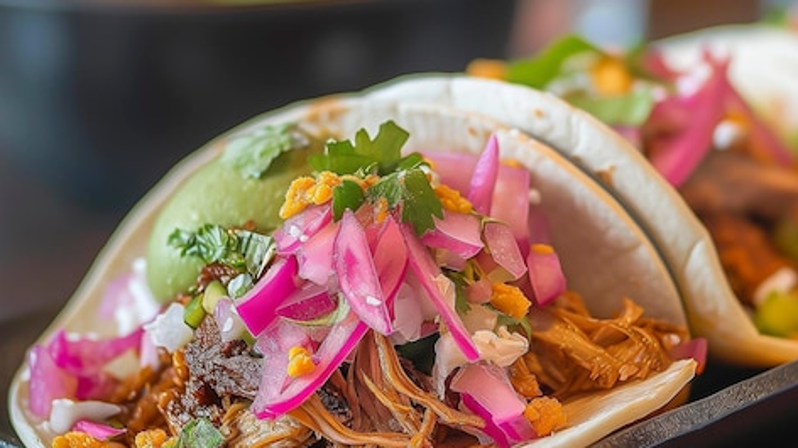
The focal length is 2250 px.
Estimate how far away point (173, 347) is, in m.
0.45
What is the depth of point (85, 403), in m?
0.45
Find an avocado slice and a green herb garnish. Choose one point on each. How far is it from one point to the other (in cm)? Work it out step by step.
Avocado slice: at (220, 210), depth ≈ 45.8 cm
Green herb garnish: at (389, 173), depth ≈ 44.3 cm
Gap in the image plane ≈ 3.6 cm
Depth gap = 45.8 - 44.3 = 1.5 cm
Straight-line distance = √(gap in the image plane² + depth gap²) = √(3.6² + 1.5²) = 3.9 cm
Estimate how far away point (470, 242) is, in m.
0.43
